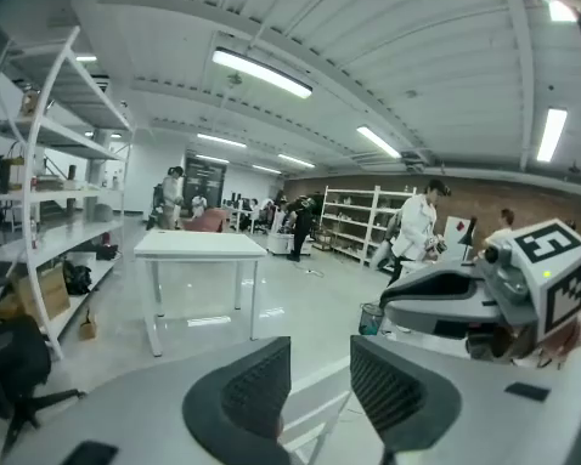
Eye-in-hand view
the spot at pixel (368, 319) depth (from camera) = 1.58 m
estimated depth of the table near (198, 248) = 1.14 m
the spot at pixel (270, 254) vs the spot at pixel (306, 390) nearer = The spot at pixel (306, 390)
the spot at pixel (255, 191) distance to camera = 6.12 m
